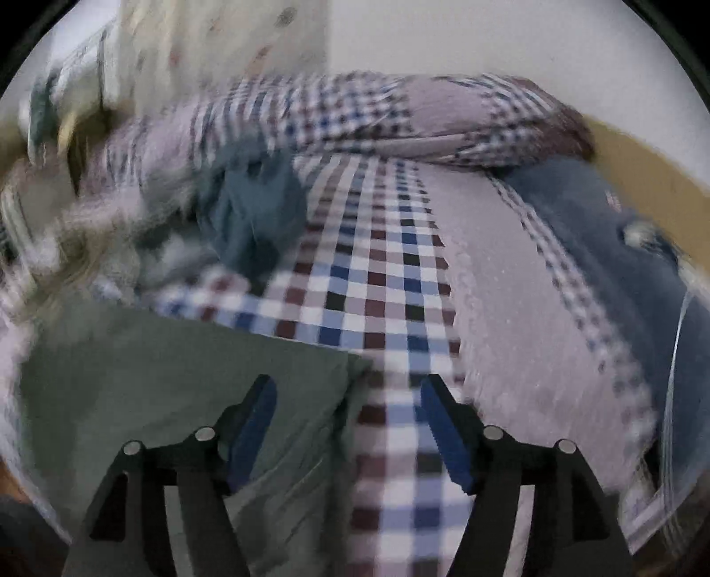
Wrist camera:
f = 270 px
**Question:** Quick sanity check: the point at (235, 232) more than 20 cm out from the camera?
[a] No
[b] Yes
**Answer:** [b]

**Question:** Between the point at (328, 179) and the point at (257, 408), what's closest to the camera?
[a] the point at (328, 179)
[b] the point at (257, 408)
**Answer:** [b]

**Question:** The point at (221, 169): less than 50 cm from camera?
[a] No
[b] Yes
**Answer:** [b]

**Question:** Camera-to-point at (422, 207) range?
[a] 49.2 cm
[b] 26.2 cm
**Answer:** [a]

